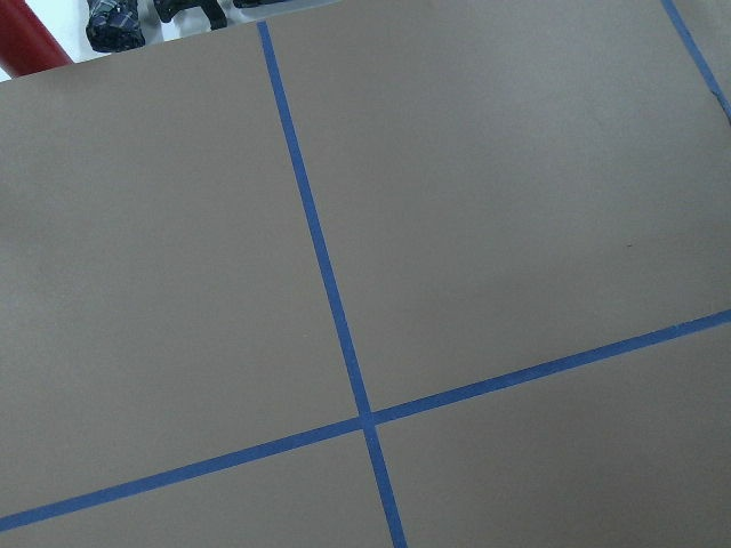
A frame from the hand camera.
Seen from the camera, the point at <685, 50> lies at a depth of 516 millimetres.
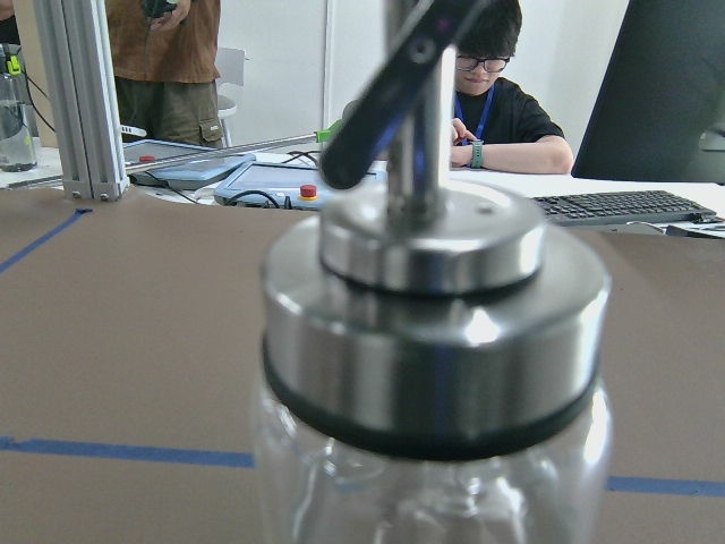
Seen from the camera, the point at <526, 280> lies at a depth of 250 millimetres.
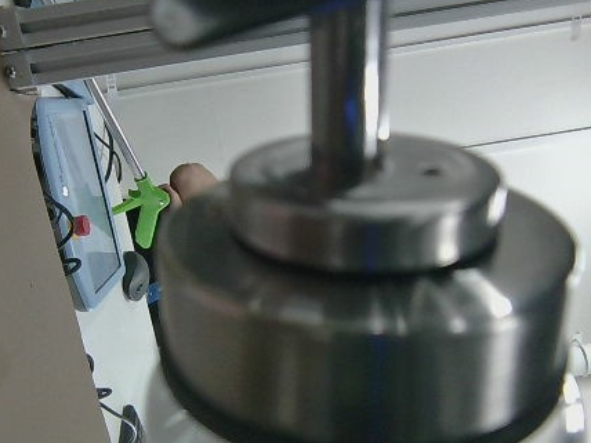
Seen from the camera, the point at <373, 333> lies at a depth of 184 millimetres.
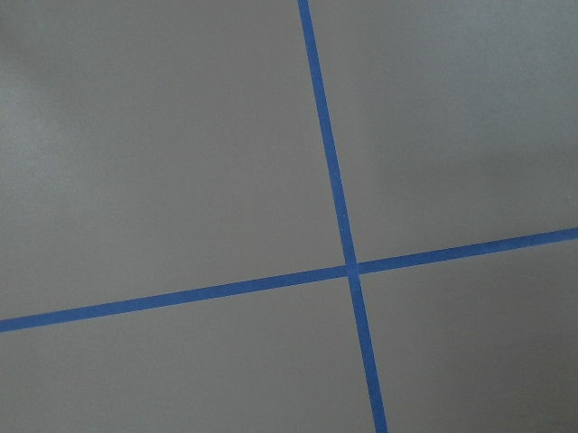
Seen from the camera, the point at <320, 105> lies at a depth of 396 millimetres.
